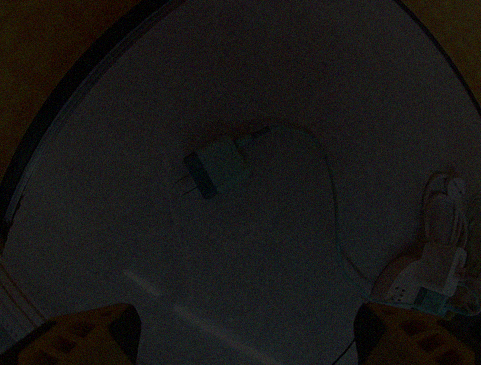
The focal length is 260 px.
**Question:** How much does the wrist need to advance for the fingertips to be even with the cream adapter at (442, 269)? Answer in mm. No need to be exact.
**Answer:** 75 millimeters

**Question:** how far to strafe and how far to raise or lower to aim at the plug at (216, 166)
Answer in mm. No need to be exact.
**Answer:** 23 millimeters to the left, 8 millimeters up

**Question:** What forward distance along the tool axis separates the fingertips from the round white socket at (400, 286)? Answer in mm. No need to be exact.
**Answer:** 98 millimeters

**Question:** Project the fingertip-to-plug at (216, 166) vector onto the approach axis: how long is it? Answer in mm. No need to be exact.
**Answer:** 134 millimeters

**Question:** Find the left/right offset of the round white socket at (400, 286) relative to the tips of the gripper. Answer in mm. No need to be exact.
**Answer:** 181 millimeters to the right

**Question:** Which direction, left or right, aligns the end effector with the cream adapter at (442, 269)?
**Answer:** right

